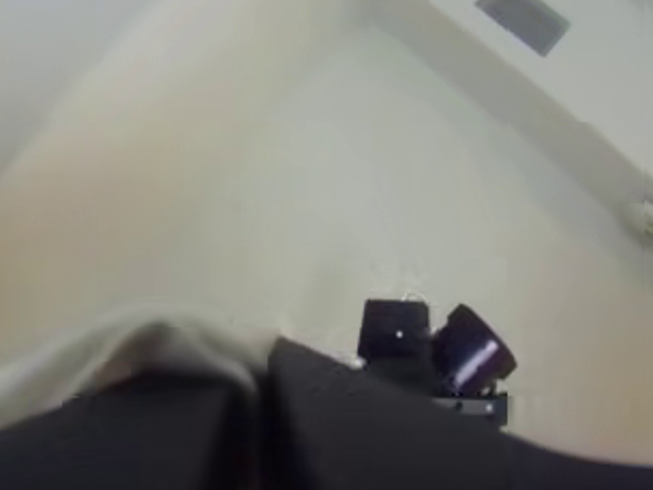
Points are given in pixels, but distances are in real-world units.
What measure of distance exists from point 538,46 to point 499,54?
106 millimetres

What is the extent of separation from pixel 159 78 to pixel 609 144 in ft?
3.577

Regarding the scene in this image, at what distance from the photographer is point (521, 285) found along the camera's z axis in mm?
2028

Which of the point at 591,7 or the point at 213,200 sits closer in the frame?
the point at 591,7

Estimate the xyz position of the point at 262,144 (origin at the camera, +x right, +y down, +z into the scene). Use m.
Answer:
(-0.183, -0.287, 2.097)

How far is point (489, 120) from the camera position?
6.909ft

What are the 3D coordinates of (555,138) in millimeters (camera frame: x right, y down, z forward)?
(630, -280, 1941)

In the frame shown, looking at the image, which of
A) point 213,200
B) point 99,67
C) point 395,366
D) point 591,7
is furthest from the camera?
point 213,200

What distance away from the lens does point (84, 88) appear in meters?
1.243

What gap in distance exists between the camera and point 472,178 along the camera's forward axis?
2082 mm

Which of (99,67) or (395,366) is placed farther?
(99,67)

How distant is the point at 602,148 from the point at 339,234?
75.3 centimetres

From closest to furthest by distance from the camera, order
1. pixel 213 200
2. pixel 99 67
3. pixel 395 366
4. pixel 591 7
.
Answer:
pixel 395 366
pixel 99 67
pixel 591 7
pixel 213 200

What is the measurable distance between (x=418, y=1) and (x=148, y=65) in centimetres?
79.9

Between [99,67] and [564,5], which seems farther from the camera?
[564,5]

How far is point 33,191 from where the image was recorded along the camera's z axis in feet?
4.400

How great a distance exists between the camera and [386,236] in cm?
205.6

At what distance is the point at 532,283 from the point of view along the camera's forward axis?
203.0cm

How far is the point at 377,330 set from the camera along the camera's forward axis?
1.653 ft

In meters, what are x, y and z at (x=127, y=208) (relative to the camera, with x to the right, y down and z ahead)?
(-0.481, -0.085, 1.746)

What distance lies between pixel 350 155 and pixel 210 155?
40.6 centimetres

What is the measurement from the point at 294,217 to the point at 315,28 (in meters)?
0.524

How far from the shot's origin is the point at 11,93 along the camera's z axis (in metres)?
1.084
